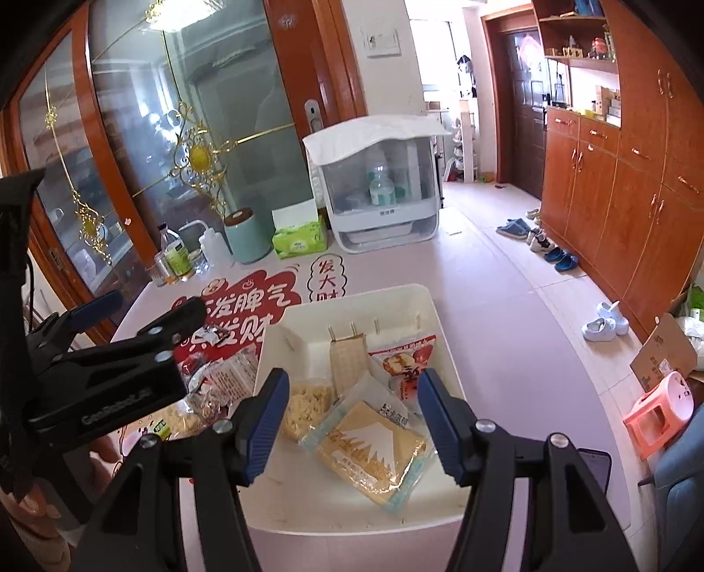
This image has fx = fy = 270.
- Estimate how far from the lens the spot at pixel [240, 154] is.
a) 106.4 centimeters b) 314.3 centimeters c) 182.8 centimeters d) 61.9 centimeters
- d) 61.9 centimeters
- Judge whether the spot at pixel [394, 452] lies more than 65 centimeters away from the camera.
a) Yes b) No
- b) No
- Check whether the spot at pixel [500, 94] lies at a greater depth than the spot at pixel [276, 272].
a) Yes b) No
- a) Yes
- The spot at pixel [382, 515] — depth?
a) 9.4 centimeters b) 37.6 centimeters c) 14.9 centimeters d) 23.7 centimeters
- d) 23.7 centimeters
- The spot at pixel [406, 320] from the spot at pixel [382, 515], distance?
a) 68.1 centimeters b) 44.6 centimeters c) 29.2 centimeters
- c) 29.2 centimeters
